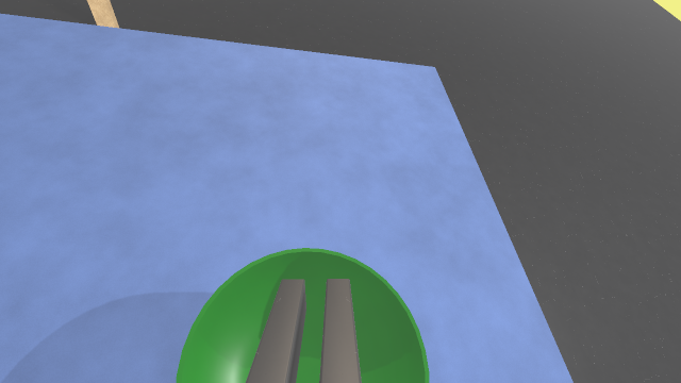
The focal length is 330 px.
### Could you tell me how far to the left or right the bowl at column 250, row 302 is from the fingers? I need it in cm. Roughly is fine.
Left: 6 cm.

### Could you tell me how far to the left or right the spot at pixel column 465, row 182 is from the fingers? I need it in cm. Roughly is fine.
Right: 16 cm.

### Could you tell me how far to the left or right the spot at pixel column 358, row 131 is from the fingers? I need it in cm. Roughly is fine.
Right: 3 cm.

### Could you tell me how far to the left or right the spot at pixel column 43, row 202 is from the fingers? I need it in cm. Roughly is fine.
Left: 25 cm.

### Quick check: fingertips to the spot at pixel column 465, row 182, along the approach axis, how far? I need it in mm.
277 mm.

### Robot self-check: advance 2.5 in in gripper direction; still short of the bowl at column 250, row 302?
Yes.

